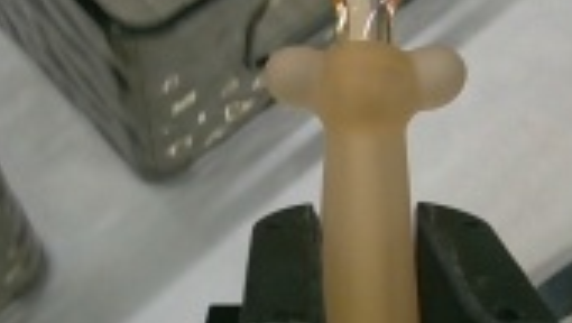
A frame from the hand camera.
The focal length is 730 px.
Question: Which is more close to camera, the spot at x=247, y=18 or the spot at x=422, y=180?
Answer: the spot at x=247, y=18

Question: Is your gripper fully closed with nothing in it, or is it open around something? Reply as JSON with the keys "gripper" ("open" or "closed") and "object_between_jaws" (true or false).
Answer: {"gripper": "open", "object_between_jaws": true}

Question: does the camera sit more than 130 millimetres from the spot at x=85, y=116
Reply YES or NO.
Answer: YES

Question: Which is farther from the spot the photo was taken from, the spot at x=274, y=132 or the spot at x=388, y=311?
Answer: the spot at x=274, y=132

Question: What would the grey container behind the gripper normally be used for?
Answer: Holding or storing things

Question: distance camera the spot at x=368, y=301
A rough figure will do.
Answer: roughly 84 millimetres

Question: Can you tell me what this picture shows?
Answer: A beige, handle-like object with two rounded lobes sits between my dark gripper jaws, above a pale surface with a grey container in the background.

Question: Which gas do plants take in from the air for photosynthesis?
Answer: Carbon dioxide

